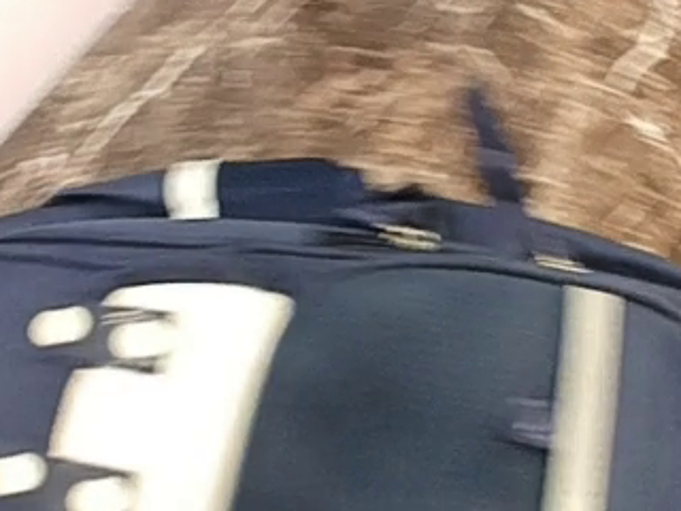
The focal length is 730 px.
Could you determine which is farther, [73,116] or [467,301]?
[73,116]

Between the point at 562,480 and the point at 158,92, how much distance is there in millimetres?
458

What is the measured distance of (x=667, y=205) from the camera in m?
0.344

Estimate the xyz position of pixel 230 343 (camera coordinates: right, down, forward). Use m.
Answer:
(-0.038, 0.030, 0.247)

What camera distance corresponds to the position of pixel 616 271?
0.261 m

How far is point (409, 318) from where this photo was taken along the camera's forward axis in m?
0.231

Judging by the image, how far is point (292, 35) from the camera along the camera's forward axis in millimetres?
538

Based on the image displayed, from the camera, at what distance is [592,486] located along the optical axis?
0.188m

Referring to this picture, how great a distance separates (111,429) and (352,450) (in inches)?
3.47

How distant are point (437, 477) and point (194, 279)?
0.118 m

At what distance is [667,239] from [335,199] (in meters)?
0.163

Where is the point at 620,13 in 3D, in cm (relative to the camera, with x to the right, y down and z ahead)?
(18.2, -16.0, 43.9)

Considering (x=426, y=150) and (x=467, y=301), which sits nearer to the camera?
(x=467, y=301)

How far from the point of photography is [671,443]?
0.189 metres

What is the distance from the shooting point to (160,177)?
0.329m

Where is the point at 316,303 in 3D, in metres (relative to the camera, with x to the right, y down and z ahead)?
(-0.008, 0.016, 0.241)

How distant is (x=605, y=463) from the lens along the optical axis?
7.48 inches

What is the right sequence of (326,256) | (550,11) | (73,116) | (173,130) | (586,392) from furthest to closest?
(73,116)
(173,130)
(550,11)
(326,256)
(586,392)

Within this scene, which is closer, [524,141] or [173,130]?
[524,141]

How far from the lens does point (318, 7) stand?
1.806ft

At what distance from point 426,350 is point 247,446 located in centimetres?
6.3

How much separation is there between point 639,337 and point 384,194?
146 millimetres

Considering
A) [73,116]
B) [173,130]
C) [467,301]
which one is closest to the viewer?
[467,301]
